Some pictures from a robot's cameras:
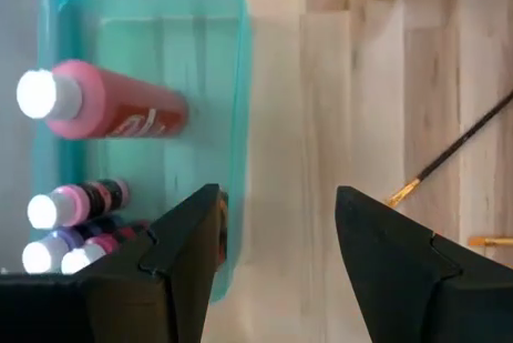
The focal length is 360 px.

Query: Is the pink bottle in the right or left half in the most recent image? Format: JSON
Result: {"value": "left"}
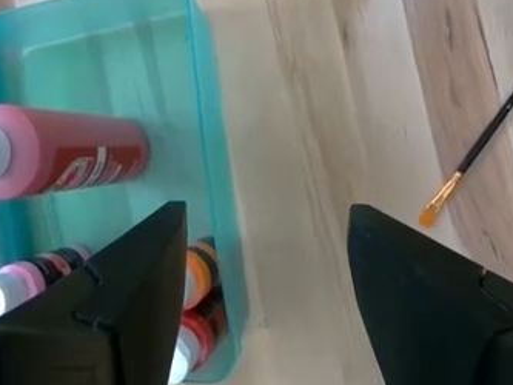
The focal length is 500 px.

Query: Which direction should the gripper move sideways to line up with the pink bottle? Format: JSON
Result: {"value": "left"}
